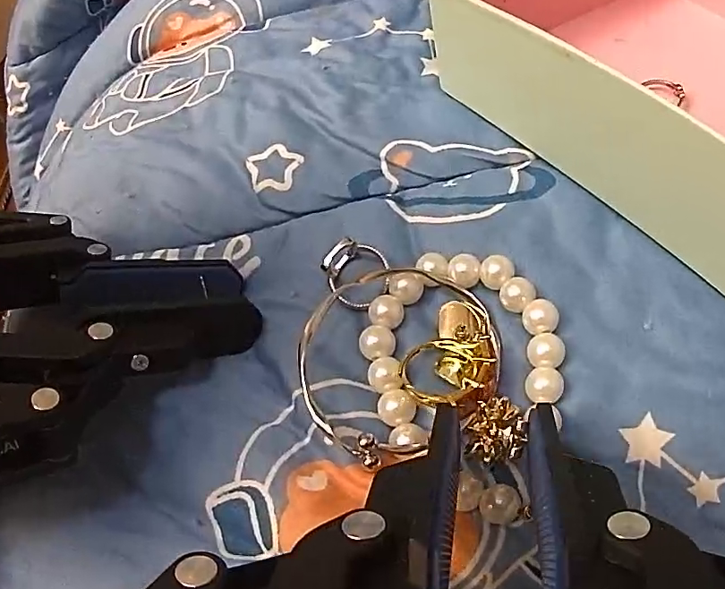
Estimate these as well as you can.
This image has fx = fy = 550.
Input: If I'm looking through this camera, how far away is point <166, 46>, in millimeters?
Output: 254
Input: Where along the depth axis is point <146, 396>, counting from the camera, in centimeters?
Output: 15.0
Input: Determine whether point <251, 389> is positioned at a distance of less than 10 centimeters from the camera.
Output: No
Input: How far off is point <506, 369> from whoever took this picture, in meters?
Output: 0.137
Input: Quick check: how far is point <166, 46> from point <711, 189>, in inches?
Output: 10.1
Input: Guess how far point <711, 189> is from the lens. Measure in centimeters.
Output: 11.4
